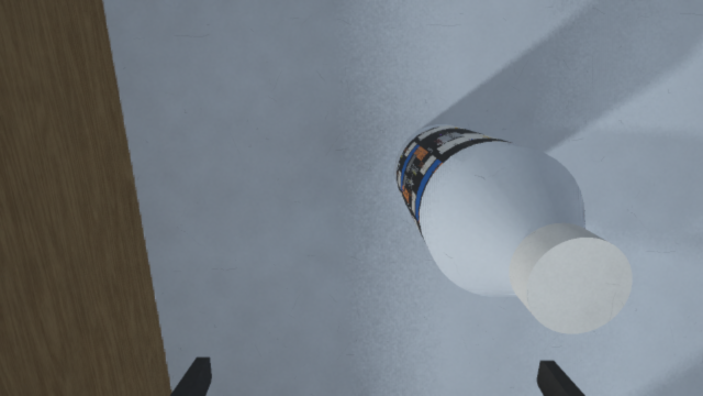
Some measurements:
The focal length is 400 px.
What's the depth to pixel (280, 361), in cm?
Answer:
Approx. 33.3 cm
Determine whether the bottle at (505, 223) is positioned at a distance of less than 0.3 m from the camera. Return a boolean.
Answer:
True
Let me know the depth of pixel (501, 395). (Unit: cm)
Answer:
Approx. 34.2 cm
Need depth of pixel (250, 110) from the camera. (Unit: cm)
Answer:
Approx. 28.3 cm
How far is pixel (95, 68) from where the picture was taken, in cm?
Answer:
Approx. 71.2 cm
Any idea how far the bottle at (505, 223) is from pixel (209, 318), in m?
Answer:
Approx. 0.264 m
